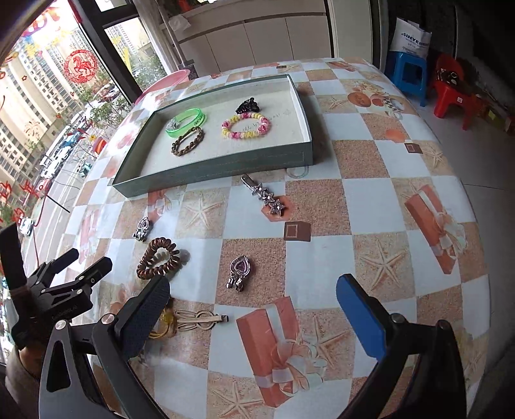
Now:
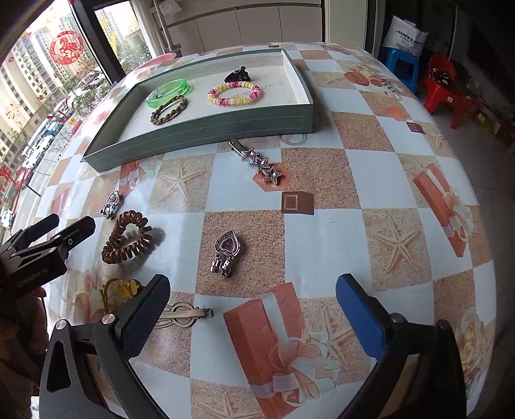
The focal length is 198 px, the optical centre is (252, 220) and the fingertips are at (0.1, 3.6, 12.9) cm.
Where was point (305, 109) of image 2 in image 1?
[304, 146]
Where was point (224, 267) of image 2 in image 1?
[237, 284]
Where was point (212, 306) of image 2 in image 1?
[228, 313]
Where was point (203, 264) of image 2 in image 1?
[221, 281]
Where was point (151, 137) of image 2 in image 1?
[175, 172]
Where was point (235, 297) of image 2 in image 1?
[246, 307]
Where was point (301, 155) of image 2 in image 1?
[302, 187]
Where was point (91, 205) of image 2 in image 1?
[122, 227]
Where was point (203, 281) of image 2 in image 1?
[221, 294]
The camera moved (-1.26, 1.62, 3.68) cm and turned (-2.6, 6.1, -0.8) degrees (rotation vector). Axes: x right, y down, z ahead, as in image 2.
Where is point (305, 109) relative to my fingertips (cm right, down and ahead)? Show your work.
In image 1: (304, 146)
Lens distortion: too large to triangulate
Depth by eye: about 15.6 cm
Right of the camera: about 4.8 cm
Down from the camera: about -10.1 cm
Offset = (right, down, depth) - fingertips = (4.8, -10.1, 15.6) - (0.1, 3.6, 12.9) = (4.7, -13.7, 2.7) cm
Between the fingers? no
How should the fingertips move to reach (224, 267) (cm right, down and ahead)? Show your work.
In image 1: (237, 284)
Lens distortion: small
Without the rotation = (237, 284) rotated by (2.6, -6.1, 0.8) degrees = (215, 275)
Disparity in x = 215 - 224 = -9 px, too small to triangulate
Depth by eye: about 13.4 cm
Right of the camera: about -2.0 cm
Down from the camera: about 3.3 cm
Offset = (right, down, depth) - fingertips = (-2.0, 3.3, 13.4) - (0.1, 3.6, 12.9) = (-2.1, -0.3, 0.5) cm
Between the fingers? maybe
